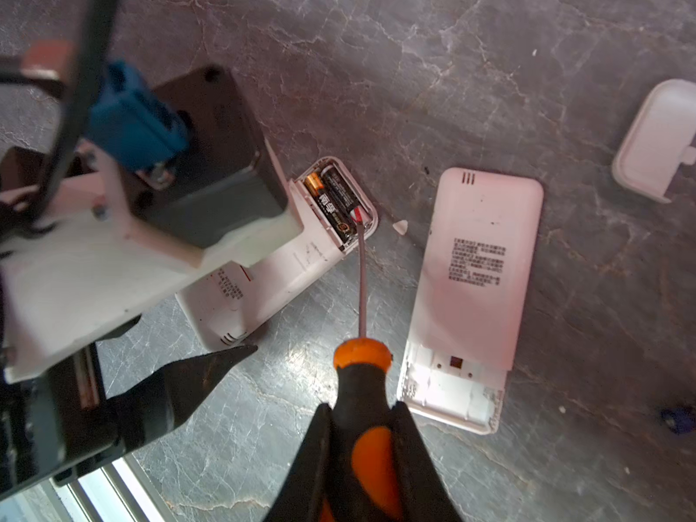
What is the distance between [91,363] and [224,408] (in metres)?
0.103

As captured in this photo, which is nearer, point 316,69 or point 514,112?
point 514,112

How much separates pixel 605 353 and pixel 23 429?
24.8 centimetres

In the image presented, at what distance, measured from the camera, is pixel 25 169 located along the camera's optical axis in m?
0.106

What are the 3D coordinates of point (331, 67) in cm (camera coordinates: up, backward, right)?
(12.0, -19.4, -1.1)

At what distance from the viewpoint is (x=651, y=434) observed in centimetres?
14.7

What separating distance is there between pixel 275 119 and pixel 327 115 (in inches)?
1.44

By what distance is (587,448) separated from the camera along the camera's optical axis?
6.01 inches

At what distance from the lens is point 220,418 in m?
0.200

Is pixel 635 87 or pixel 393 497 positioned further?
pixel 635 87

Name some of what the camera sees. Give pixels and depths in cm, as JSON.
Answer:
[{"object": "orange-and-black screwdriver", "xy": [359, 362], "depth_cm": 9.3}, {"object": "small white chip", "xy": [401, 226], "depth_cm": 17.9}, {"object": "loose white cover", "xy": [664, 143], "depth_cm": 14.8}]

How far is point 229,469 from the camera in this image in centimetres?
19.7

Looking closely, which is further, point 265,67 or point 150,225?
point 265,67

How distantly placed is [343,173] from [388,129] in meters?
0.039

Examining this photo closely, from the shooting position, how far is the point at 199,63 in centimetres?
21.7

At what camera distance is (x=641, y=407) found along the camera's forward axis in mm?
148

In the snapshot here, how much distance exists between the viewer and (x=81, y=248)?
0.100 m

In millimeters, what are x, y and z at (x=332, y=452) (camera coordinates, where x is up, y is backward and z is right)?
(-45, -75, -4)
